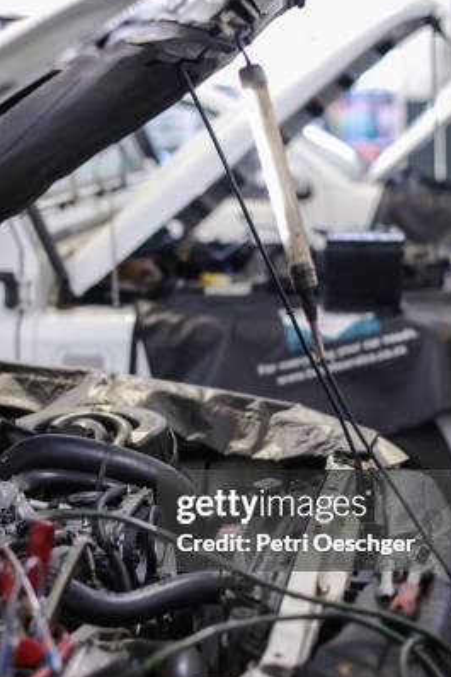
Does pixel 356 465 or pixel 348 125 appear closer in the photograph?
pixel 356 465

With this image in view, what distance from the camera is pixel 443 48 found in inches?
538

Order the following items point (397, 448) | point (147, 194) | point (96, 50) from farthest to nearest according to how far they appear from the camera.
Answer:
point (147, 194) > point (397, 448) > point (96, 50)

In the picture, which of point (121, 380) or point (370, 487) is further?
point (121, 380)

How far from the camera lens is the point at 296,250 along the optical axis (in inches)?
121

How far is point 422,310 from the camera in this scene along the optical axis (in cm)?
600

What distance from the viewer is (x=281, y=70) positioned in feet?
20.9

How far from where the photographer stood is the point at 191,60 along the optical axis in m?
3.11

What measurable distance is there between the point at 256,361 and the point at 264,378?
0.28ft

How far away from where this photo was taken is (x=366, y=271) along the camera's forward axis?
5.87m

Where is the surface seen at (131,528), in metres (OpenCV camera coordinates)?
(-0.20, 0.41, 3.01)

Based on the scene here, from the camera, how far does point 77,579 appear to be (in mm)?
2890

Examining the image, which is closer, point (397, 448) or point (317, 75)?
point (397, 448)

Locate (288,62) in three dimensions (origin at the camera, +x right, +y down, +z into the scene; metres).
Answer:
(0.29, -1.28, 6.52)

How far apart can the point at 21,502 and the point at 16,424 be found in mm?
661

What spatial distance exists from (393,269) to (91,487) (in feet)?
9.44

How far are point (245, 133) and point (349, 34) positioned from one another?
830mm

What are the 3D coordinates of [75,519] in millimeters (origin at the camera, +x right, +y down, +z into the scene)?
(-323, 391, 3047)

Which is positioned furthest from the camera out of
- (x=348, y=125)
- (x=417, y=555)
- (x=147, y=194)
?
(x=348, y=125)

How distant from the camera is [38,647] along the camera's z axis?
2.38 meters

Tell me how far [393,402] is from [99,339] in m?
1.20

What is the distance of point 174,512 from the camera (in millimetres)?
3243

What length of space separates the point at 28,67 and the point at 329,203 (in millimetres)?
6916
